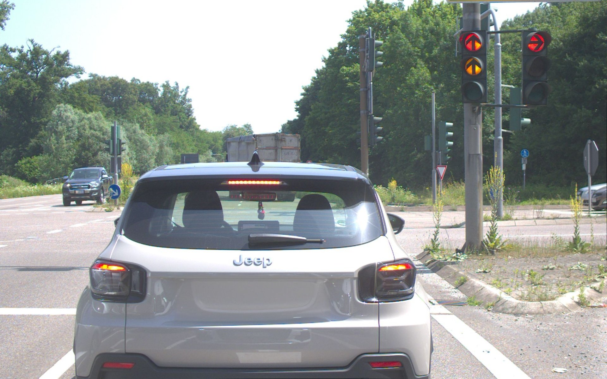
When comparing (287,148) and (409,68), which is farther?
(409,68)

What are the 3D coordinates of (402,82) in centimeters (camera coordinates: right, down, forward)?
(675, -683, 7199)

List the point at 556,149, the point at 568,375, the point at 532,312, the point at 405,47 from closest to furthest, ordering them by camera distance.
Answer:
the point at 568,375, the point at 532,312, the point at 556,149, the point at 405,47

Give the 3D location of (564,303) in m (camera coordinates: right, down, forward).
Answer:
(2.76, 1.22, 11.36)

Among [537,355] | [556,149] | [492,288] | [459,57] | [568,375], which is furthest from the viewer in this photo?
[459,57]

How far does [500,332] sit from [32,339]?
4.28 metres

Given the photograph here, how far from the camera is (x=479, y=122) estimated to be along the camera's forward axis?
64.3 metres

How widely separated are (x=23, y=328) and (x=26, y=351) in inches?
50.3

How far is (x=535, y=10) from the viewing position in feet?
55.9

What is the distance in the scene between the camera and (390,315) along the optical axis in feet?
16.4

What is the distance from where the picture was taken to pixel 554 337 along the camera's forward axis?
9.87m

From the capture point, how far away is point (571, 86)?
56.4 m

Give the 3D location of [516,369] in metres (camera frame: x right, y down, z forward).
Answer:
(1.64, 1.39, 8.27)

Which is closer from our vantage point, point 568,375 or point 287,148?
point 568,375

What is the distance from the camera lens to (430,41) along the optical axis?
6971cm

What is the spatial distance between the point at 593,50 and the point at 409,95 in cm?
1422

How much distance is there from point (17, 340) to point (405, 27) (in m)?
65.9

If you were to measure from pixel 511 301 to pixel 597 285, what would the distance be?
168 centimetres

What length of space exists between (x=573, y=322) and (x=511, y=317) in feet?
2.24

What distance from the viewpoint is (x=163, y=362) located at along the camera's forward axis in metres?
4.91

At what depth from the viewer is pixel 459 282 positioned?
14434 millimetres

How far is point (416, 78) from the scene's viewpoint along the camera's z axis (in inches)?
2763

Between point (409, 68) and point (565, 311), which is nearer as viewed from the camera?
point (565, 311)
